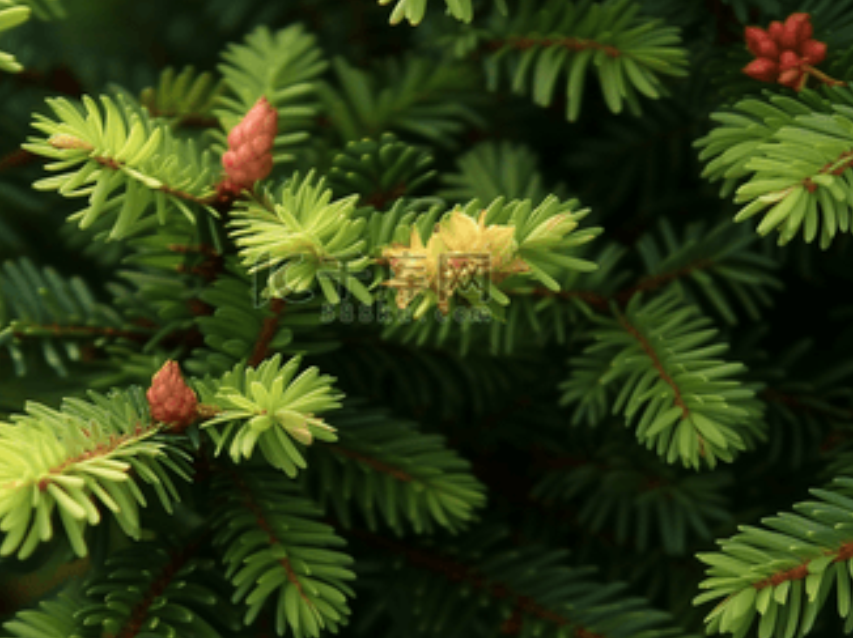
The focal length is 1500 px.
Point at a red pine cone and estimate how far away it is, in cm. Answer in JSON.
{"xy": [252, 147], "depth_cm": 35.0}
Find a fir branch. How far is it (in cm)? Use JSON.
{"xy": [64, 469], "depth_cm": 31.7}
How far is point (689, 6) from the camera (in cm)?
40.4
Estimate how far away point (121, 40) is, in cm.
51.1
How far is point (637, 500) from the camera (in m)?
0.407
